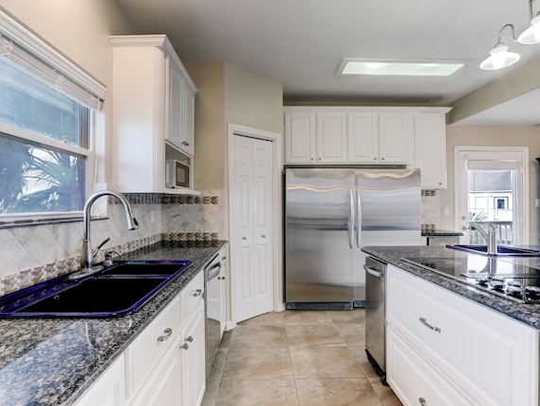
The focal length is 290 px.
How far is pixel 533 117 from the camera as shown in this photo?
3.79 metres

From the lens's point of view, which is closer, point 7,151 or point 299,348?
point 7,151

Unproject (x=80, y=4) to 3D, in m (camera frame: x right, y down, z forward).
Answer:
(-1.05, -1.10, 1.63)

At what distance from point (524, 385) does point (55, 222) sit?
77.2 inches

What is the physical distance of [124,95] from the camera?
1.96 meters

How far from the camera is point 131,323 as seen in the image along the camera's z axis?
0.87 metres

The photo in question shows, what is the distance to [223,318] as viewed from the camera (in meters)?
2.71

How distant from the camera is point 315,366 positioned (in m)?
2.23

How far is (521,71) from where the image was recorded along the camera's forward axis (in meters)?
3.01

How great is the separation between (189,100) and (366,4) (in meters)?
1.58

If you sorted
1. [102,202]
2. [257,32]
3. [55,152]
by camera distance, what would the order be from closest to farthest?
[55,152] → [102,202] → [257,32]

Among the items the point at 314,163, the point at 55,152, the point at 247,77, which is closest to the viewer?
the point at 55,152

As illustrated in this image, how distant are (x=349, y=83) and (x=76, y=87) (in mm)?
2879

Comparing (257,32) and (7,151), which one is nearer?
(7,151)

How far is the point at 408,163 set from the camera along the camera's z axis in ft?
12.3

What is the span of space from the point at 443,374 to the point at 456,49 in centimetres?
280

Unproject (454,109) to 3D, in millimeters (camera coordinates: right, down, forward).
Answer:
(2592, -1308, 4091)

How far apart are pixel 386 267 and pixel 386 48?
2.06 metres

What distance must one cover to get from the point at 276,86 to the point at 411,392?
3.07 meters

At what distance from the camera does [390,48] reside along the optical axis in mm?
2723

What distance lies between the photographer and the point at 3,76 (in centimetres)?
123

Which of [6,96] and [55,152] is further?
[55,152]

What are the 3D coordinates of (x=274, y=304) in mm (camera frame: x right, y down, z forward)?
(56, 1174, 3378)
